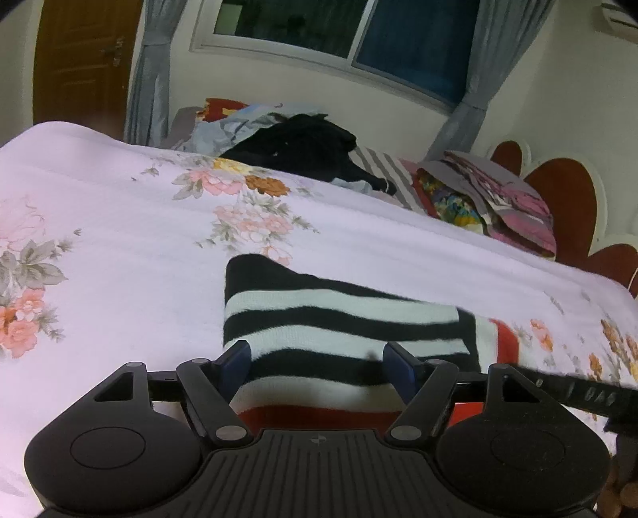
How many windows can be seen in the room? There is one window.
Work out how much farther the spot at pixel (205, 70) lies from the camera than the spot at pixel (441, 409) does. That's about 115.0 centimeters.
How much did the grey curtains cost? The photo can't show that.
How much depth separates the floral bedspread at (119, 223) from the spot at pixel (214, 95)? The spot at pixel (214, 95) is farther by 108.8 centimeters.
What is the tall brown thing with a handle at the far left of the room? It is a door.
